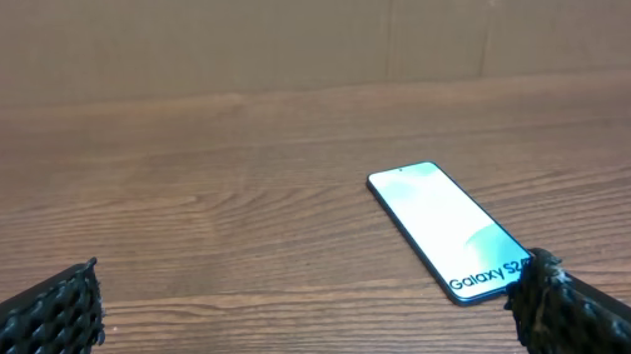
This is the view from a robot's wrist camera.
(1) In this image, how far are the gripper's fingertips from the phone?
Solution: Around 10.2 in.
